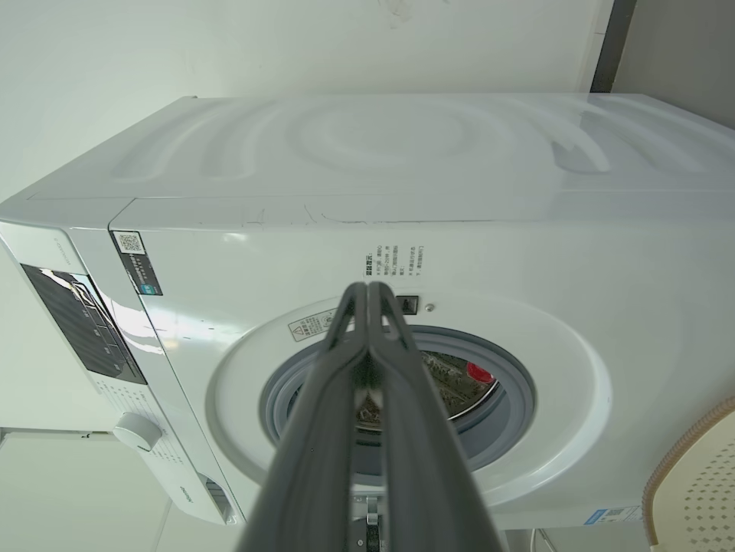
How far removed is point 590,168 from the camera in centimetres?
37.2

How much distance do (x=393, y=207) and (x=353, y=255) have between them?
0.05 metres

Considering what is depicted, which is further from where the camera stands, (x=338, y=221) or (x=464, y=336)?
(x=464, y=336)

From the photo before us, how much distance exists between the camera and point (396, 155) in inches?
16.01

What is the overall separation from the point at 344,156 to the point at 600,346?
1.058 ft

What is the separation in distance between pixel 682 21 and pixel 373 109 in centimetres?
52.1

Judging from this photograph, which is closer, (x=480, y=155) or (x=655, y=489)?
(x=480, y=155)

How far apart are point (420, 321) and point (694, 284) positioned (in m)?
0.24

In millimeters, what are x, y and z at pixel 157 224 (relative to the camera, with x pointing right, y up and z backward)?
(-164, 41, -289)

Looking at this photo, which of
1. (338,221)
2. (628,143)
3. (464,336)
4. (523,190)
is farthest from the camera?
(628,143)

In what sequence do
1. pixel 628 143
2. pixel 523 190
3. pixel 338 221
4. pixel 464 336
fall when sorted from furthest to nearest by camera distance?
pixel 628 143
pixel 464 336
pixel 523 190
pixel 338 221

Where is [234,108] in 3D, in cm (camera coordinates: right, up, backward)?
(-20.7, 26.1, -57.7)

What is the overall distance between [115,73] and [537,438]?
3.300 feet

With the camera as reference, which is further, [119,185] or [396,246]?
[119,185]

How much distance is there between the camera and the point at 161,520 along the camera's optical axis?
108.8cm

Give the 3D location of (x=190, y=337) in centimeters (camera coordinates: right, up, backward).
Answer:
(-17.1, -5.9, -36.0)

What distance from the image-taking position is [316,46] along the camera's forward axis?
0.73m

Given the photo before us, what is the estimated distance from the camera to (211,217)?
29.4 centimetres

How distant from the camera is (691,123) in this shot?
0.52 m

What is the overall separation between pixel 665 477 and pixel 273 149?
0.62 m

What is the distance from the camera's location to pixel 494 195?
0.32 meters

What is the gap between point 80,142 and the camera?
820 millimetres

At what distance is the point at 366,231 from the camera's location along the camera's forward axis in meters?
0.29
